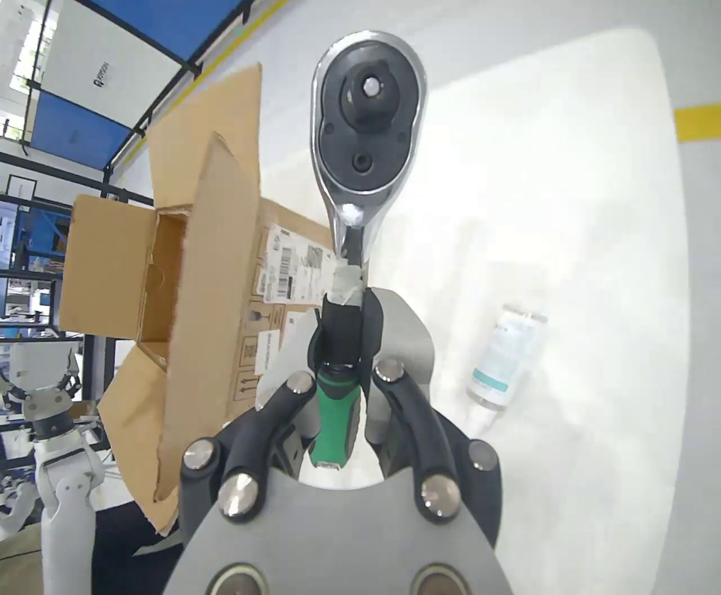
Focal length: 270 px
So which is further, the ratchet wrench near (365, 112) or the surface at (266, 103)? The surface at (266, 103).
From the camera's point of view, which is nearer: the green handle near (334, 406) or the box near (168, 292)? The green handle.
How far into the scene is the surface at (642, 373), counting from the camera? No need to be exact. 0.21 m.
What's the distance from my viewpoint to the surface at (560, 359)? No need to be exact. 0.25 m.
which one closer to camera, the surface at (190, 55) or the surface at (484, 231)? The surface at (484, 231).
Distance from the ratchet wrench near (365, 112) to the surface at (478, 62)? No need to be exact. 1.27 m.
